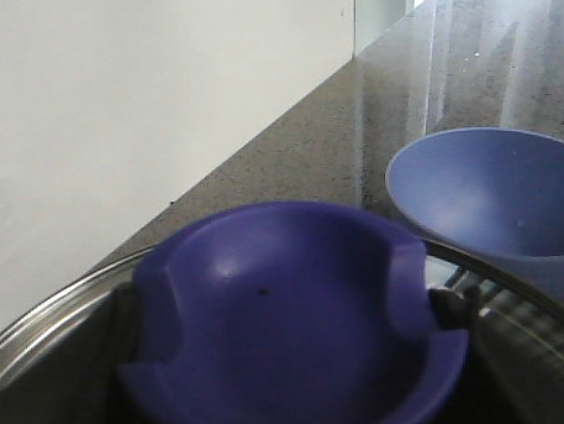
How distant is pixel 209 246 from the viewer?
129 millimetres

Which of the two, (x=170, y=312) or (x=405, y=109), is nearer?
(x=170, y=312)

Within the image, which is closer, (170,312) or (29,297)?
(170,312)

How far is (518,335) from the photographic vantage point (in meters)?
0.170

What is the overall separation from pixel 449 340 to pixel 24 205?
1.049ft

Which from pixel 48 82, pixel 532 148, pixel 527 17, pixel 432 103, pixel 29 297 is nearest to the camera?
pixel 48 82

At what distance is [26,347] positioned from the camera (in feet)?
0.565

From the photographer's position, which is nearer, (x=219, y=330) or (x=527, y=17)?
(x=219, y=330)

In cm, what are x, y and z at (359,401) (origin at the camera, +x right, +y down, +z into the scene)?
(1.3, 3.1, 10.5)

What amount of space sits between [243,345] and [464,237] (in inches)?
13.14

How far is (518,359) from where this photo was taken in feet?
0.292

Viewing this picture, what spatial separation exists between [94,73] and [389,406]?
33.0cm

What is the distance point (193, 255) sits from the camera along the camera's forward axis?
126 mm

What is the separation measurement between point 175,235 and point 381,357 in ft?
0.161

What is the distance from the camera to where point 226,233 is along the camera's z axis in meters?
0.132

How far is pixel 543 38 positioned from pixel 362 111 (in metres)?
0.306

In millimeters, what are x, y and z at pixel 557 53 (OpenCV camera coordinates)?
(328, -188, 712)

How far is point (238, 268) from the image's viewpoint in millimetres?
129

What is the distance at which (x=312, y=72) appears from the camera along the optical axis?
2.117 feet

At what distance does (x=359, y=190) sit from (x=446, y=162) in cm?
8.8

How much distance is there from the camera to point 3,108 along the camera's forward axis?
1.090 feet

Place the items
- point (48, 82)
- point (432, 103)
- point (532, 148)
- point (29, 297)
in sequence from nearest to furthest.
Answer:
point (48, 82) < point (29, 297) < point (532, 148) < point (432, 103)

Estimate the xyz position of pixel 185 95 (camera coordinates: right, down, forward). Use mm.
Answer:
(-75, -90, 466)
